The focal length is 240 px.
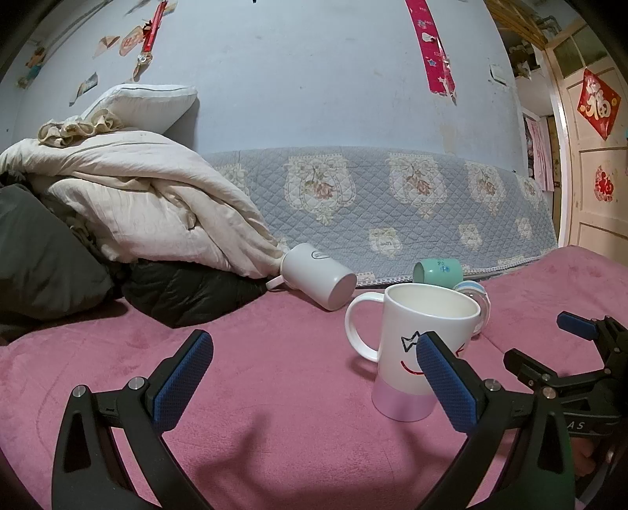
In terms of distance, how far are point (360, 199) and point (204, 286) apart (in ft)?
1.488

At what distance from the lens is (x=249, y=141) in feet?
2.209

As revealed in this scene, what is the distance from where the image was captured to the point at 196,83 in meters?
0.604

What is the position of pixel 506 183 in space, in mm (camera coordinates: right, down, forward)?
(712, -287, 633)

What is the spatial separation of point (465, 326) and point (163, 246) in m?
0.359

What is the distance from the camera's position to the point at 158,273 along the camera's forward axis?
298 millimetres

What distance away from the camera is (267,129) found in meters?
0.667

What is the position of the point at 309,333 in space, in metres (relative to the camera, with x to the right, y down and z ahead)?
(-0.004, 0.095, 0.311)

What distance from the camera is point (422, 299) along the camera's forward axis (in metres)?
0.197

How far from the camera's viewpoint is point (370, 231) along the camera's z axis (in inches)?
24.27

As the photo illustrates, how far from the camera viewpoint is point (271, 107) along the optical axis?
2.129 feet

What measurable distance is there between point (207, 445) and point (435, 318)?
18.3cm

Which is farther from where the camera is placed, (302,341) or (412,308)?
(302,341)

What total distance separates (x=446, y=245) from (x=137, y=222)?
2.346 ft

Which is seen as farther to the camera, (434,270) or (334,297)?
(434,270)

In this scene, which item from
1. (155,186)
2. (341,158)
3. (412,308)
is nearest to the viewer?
(412,308)

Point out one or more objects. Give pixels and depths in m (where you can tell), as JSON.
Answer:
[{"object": "mint-green cup", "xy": [438, 271], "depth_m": 0.430}, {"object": "blue band", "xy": [473, 294]}, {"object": "white mug", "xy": [318, 281], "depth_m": 0.375}]

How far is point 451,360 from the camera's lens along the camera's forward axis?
0.079 metres
